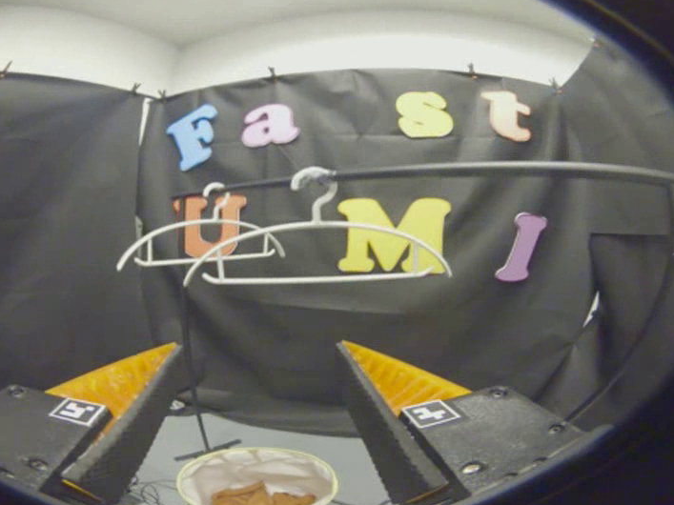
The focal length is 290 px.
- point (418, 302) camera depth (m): 0.952
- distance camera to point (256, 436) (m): 1.029
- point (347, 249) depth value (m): 0.961
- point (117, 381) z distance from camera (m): 0.079
